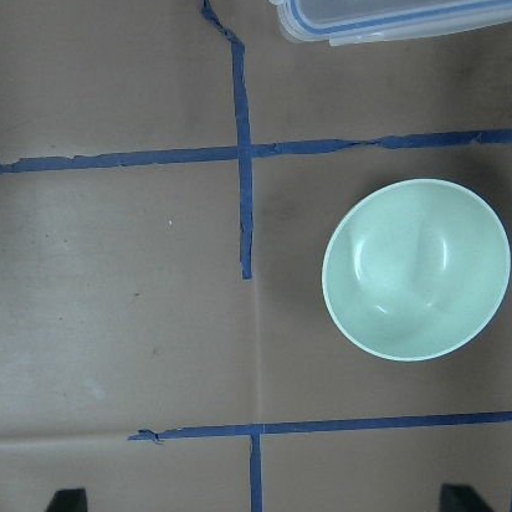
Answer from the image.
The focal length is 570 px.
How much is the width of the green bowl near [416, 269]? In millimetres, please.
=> Probably around 135 mm.
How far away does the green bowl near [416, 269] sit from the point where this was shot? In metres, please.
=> Depth: 0.466 m.
